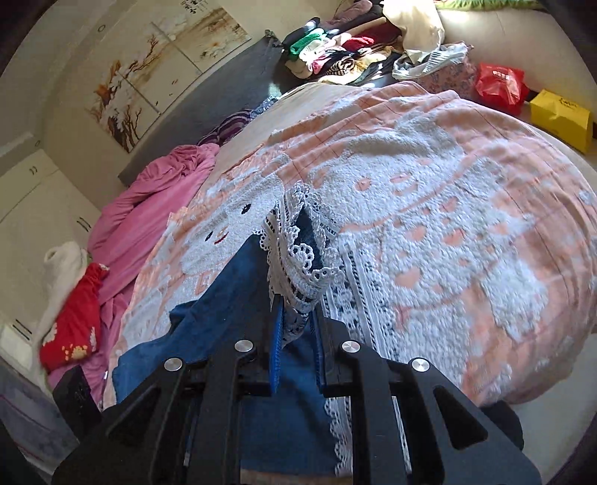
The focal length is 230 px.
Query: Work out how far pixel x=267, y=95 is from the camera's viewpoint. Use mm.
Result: Approx. 1717 millimeters
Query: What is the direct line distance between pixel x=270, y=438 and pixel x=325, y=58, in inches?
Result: Approx. 72 inches
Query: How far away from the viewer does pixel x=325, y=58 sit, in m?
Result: Approx. 1.19 meters
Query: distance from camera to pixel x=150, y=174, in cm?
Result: Approx. 93 centimeters
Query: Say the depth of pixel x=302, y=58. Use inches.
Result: Approx. 49 inches
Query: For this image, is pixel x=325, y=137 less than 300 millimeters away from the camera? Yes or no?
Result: No
